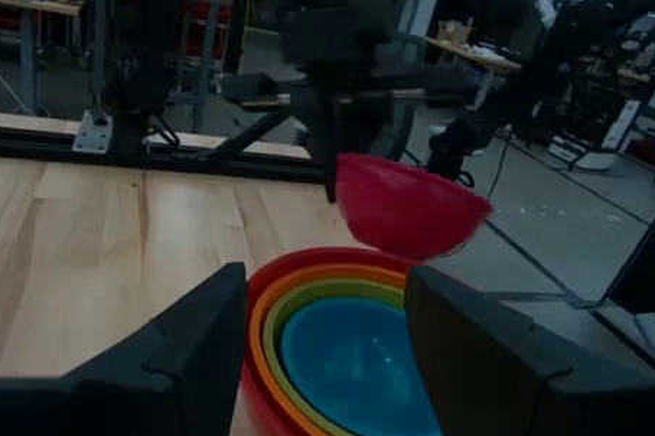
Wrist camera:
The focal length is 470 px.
the green bowl at x=339, y=288 L/R of the jaws: right
vertical error from the gripper's centerline to the green bowl at x=339, y=288, wrist view: down by 159 millimetres
the green bowl at x=339, y=288 z-depth: 424 millimetres
